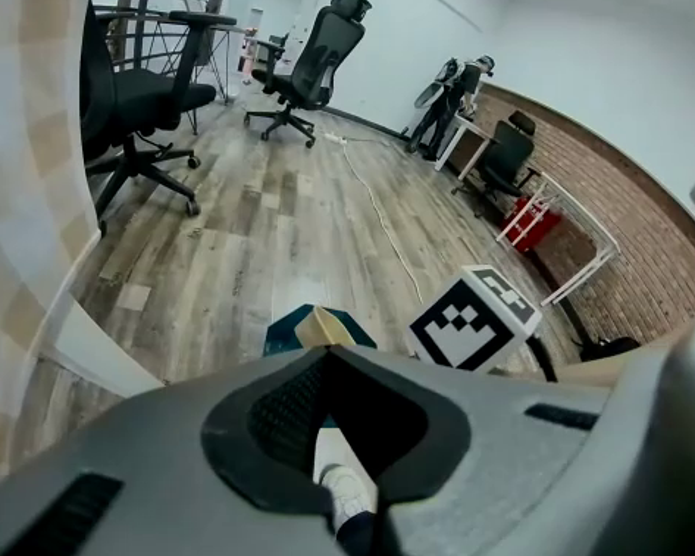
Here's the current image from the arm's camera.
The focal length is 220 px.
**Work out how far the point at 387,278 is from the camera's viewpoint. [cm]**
Estimated at 101.9 centimeters.

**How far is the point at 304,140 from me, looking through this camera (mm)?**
I'd estimate 1660 millimeters.

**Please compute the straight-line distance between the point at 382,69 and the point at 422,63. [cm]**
Estimated: 61.8 centimeters.

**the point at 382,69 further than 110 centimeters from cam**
yes

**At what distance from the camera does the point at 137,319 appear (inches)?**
18.8 inches.

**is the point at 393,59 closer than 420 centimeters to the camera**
yes

